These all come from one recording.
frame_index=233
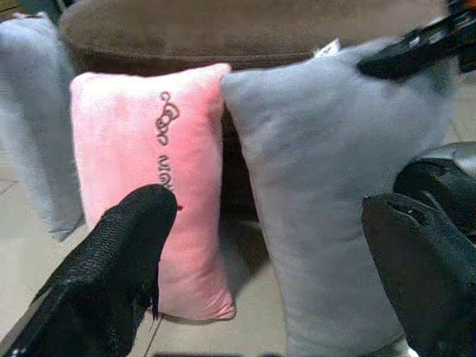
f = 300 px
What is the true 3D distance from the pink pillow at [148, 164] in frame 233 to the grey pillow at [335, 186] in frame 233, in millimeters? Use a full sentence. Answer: From the pink pillow at [148, 164] in frame 233 to the grey pillow at [335, 186] in frame 233 it is 227 mm.
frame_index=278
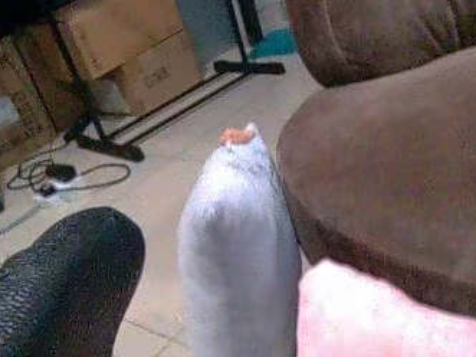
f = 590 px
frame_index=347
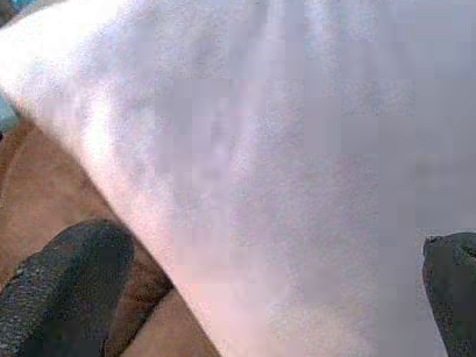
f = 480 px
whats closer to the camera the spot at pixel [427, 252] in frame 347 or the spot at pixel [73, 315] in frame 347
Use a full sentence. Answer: Of the spot at pixel [427, 252] in frame 347 and the spot at pixel [73, 315] in frame 347, the camera is closer to the spot at pixel [73, 315] in frame 347.
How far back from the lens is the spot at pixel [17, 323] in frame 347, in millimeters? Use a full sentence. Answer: In camera coordinates, the spot at pixel [17, 323] in frame 347 has a depth of 63 mm.
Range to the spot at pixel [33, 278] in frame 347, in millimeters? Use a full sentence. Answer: By my estimate, the spot at pixel [33, 278] in frame 347 is 72 mm from the camera.
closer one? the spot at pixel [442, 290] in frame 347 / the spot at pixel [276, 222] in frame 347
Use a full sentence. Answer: Between the spot at pixel [276, 222] in frame 347 and the spot at pixel [442, 290] in frame 347, the nearer to the camera turns out to be the spot at pixel [442, 290] in frame 347.
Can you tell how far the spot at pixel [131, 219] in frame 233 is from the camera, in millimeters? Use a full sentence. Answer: The range from the camera to the spot at pixel [131, 219] in frame 233 is 74 mm.
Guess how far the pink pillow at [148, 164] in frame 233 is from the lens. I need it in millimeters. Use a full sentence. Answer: The pink pillow at [148, 164] in frame 233 has a depth from the camera of 384 mm.
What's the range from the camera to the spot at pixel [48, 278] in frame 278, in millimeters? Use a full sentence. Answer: The estimated depth of the spot at pixel [48, 278] in frame 278 from the camera is 74 mm.
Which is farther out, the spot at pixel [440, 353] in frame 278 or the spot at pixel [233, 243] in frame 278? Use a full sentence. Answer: When the spot at pixel [440, 353] in frame 278 and the spot at pixel [233, 243] in frame 278 are compared by camera distance, the farther is the spot at pixel [233, 243] in frame 278.
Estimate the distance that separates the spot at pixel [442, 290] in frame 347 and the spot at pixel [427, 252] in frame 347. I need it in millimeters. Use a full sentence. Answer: The 3D distance between the spot at pixel [442, 290] in frame 347 and the spot at pixel [427, 252] in frame 347 comes to 11 mm.
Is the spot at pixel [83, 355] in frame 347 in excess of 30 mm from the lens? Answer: yes
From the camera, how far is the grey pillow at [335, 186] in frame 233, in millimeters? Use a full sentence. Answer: The grey pillow at [335, 186] in frame 233 appears at a camera distance of 322 mm.
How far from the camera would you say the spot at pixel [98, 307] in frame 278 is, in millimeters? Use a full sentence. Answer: The camera sees the spot at pixel [98, 307] in frame 278 at a depth of 83 mm.
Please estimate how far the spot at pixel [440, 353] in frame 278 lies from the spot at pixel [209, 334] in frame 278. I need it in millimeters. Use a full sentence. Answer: The distance of the spot at pixel [440, 353] in frame 278 from the spot at pixel [209, 334] in frame 278 is about 356 mm.
